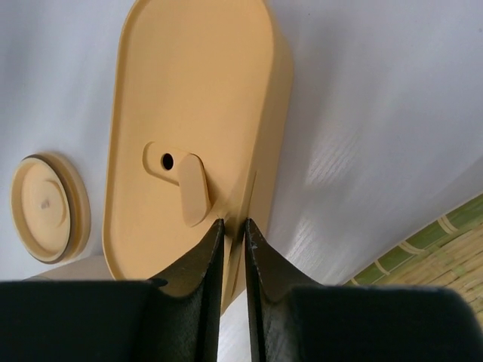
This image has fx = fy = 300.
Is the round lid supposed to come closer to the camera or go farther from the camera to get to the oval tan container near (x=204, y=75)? closer
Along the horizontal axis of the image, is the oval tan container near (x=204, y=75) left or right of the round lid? right
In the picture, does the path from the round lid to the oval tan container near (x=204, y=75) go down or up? up
